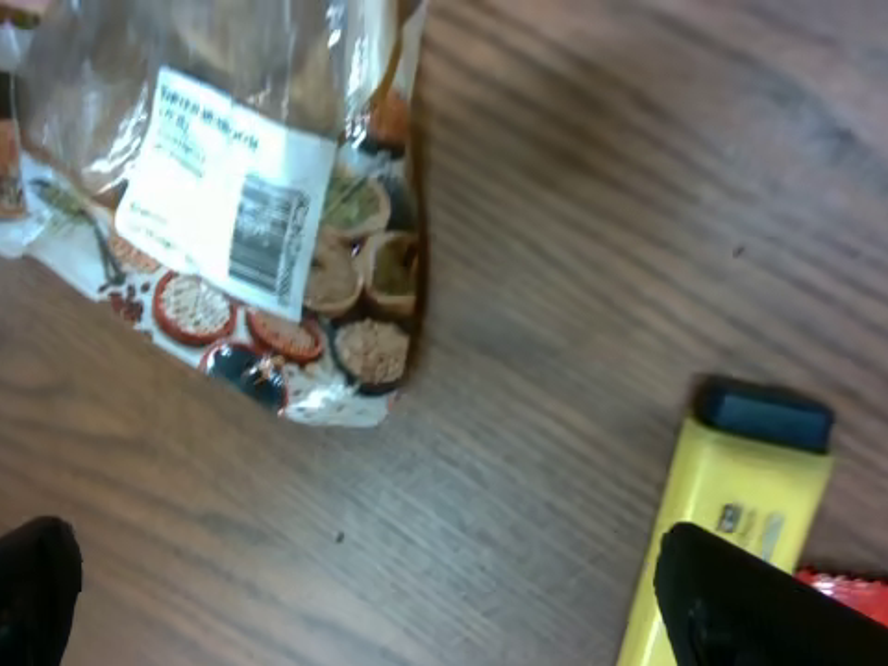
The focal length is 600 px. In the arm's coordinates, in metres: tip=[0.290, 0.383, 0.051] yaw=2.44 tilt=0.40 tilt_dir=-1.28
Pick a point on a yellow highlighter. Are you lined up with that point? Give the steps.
Yellow highlighter: pixel (753, 461)
Going straight down, the gripper lands at: (450, 425)
Offset right in the picture ≈ 0.061 m
Offset up in the picture ≈ 0.007 m (measured in the arm's xy plane; from this camera angle, the point appears below the landing spot)
Picture right, in the arm's axes = (cos(yaw), sin(yaw)) = (cos(2.44), sin(2.44)) = (-0.764, 0.645)
Picture up, in the arm's axes = (-sin(yaw), cos(yaw)) = (-0.645, -0.764)
Move = offset right × picture right + offset up × picture up = 0.061 × (-0.764, 0.645) + 0.007 × (-0.645, -0.764) = (-0.051, 0.034) m
Goal = tip + move = (0.290, 0.383) + (-0.051, 0.034) = (0.239, 0.417) m
Length of the move = √((-0.051)² + 0.034²) = 0.061 m
Lined up (within 0.02 m)? 0.061 ≥ 0.02, so no
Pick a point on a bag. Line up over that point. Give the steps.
Bag: pixel (158, 141)
Going straight down, the gripper lands at: (450, 425)
Offset right in the picture ≈ -0.060 m
Offset up in the picture ≈ 0.067 m
Picture right, in the arm's axes = (cos(yaw), sin(yaw)) = (cos(2.44), sin(2.44)) = (-0.764, 0.645)
Picture up, in the arm's axes = (-sin(yaw), cos(yaw)) = (-0.645, -0.764)
Move = offset right × picture right + offset up × picture up = -0.060 × (-0.764, 0.645) + 0.067 × (-0.645, -0.764) = (0.003, -0.090) m
Goal = tip + move = (0.290, 0.383) + (0.003, -0.090) = (0.293, 0.293) m
Length of the move = √(0.003² + (-0.090)²) = 0.090 m
Lined up before the move (within 0.02 m)? 0.090 ≥ 0.02, so no
